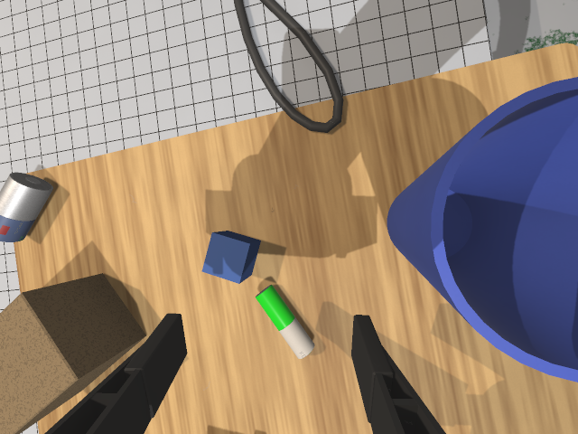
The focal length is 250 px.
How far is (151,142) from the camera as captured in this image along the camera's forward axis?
0.201 meters

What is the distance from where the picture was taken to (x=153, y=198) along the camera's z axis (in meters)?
0.199

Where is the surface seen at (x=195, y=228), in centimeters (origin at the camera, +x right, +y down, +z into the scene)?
(-7.1, 0.9, 19.4)

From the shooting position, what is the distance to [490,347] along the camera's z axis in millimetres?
162

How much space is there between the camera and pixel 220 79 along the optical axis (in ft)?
0.631

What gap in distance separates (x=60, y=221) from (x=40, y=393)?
0.418ft

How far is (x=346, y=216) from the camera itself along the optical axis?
0.578 ft

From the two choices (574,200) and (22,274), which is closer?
(574,200)

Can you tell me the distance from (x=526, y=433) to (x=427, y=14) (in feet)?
0.902

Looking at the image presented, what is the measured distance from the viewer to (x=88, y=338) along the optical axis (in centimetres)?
16.3

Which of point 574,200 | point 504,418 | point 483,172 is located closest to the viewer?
point 574,200

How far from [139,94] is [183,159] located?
0.066m

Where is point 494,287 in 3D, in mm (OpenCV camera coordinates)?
(92, 31, 114)

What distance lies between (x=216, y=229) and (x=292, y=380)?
12.1 centimetres

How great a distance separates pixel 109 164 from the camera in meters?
0.206

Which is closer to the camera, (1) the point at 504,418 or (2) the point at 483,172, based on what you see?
(2) the point at 483,172

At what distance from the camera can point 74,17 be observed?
0.213 m
